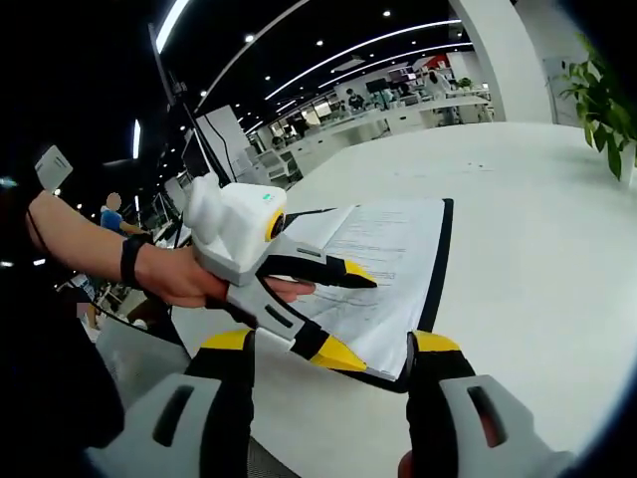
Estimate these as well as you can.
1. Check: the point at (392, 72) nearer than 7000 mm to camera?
yes
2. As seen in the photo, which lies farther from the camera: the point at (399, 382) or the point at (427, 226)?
the point at (427, 226)
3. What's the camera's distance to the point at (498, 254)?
196 mm
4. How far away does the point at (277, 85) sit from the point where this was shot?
4264 mm
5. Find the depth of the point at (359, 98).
4682 mm
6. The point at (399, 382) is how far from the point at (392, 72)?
5354 mm
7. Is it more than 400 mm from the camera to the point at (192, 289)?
no
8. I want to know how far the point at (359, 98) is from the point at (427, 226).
5948 mm
